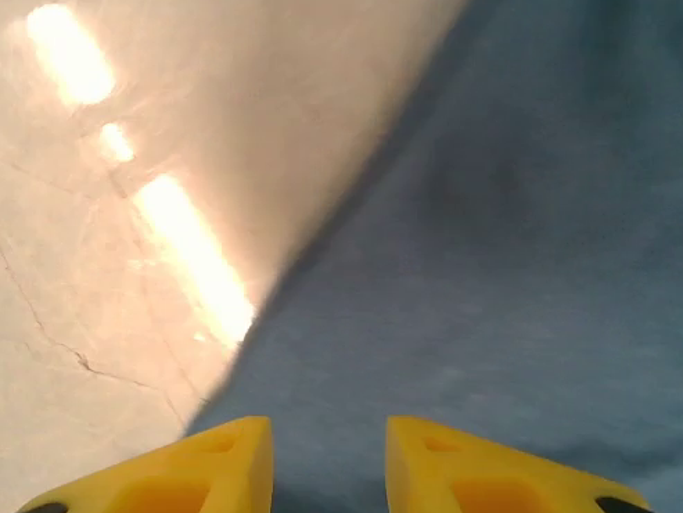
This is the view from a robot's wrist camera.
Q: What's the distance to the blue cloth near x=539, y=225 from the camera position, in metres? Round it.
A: 0.11 m
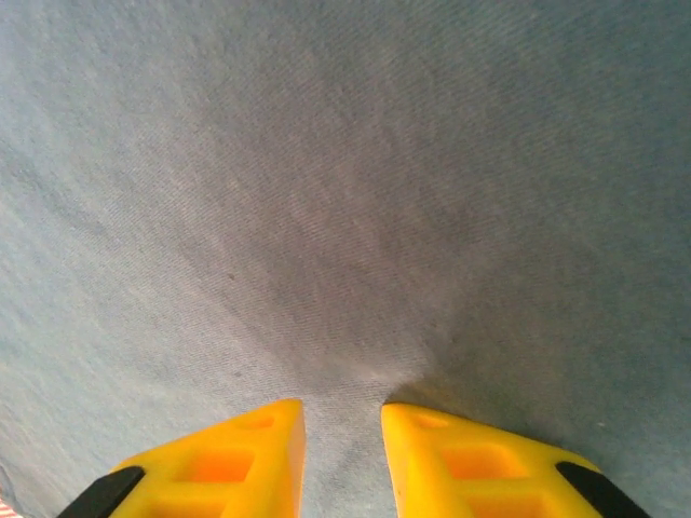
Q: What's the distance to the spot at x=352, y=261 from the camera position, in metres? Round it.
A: 0.07 m
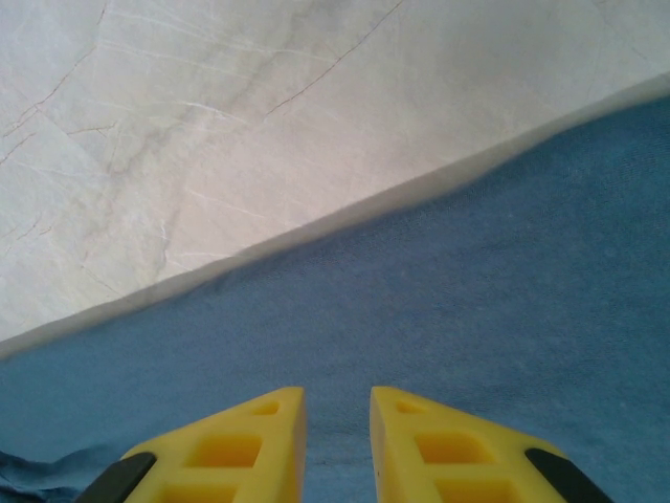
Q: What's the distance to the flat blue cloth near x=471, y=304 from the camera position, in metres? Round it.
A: 0.14 m
